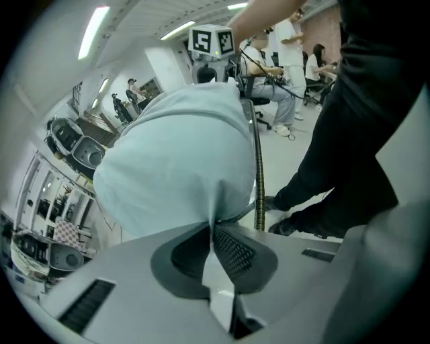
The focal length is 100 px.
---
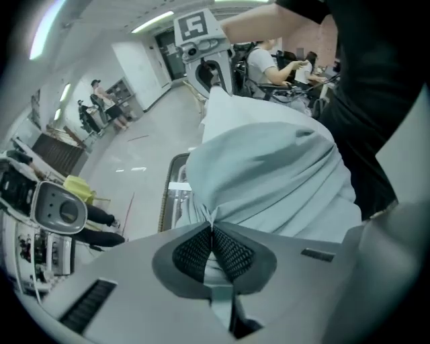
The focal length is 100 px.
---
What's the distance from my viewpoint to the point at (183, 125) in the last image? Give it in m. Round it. 1.73
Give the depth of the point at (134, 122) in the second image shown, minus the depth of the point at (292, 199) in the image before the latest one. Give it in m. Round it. 1.97
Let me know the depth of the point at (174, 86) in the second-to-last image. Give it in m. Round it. 3.09
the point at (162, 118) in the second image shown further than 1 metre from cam Yes
